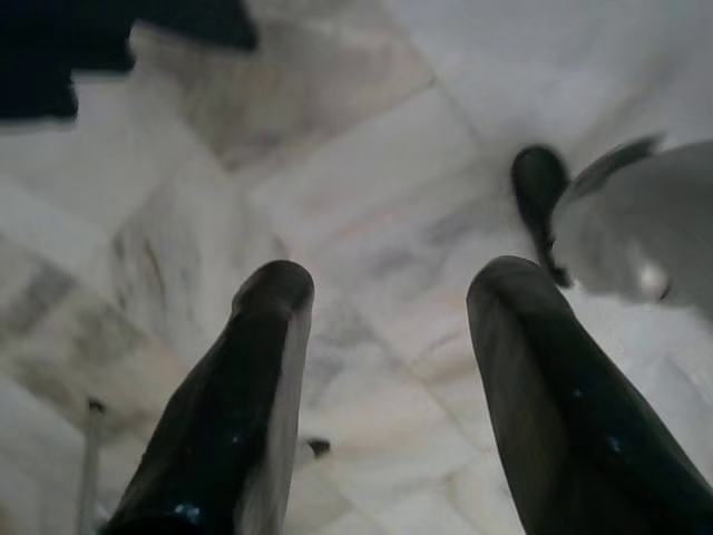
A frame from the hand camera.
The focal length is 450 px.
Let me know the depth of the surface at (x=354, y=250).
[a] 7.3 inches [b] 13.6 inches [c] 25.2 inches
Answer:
c
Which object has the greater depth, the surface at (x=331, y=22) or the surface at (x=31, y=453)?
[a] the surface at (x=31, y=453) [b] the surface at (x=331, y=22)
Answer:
a
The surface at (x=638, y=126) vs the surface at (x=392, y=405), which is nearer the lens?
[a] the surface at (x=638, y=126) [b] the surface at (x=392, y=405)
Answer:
a
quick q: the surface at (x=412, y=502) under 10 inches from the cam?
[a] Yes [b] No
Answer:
b
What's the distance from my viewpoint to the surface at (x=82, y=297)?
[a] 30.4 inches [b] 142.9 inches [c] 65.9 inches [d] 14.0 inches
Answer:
a
